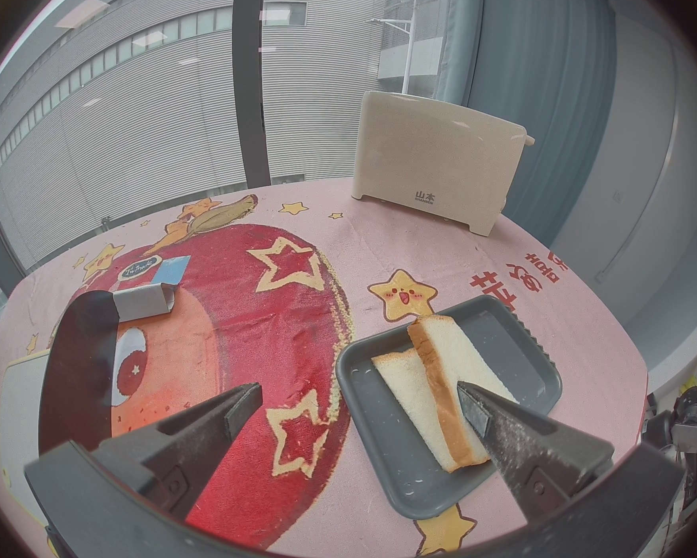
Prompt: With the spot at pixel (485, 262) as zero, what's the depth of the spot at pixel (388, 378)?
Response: around -11.5 cm

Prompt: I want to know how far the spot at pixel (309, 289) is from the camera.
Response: around 17.8 cm

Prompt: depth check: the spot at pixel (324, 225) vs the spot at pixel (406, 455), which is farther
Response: the spot at pixel (324, 225)

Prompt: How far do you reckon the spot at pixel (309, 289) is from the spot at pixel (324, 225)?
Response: around 11.3 cm

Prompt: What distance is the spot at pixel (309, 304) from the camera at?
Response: around 16.6 cm

